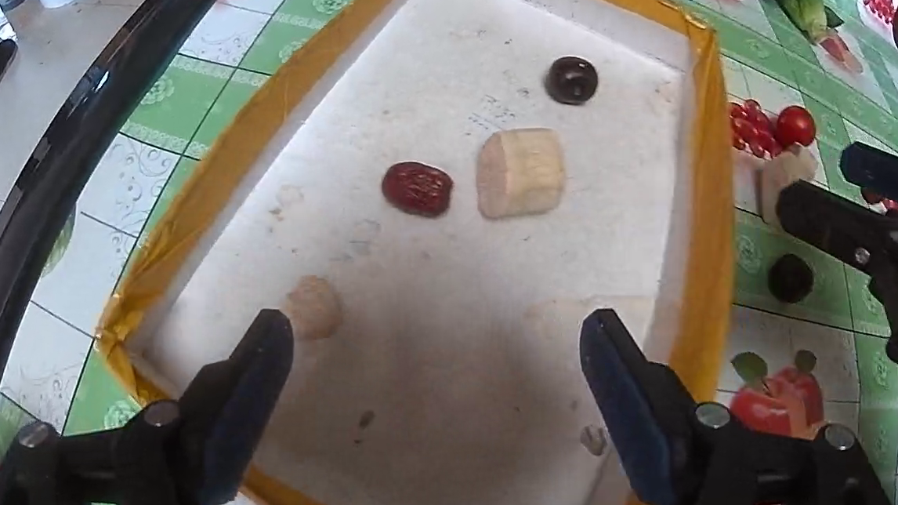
Which way should a wrist camera swing, left or right, to re-center its view from the wrinkled reddish-brown fruit near column 418, row 187 to the dark round fruit near column 570, row 78?

right

After trading the spots of the dark round fruit near column 570, row 78 and the wrinkled reddish-brown fruit near column 418, row 187, which way would the wrinkled reddish-brown fruit near column 418, row 187 have moved in the picture, left or right?

right

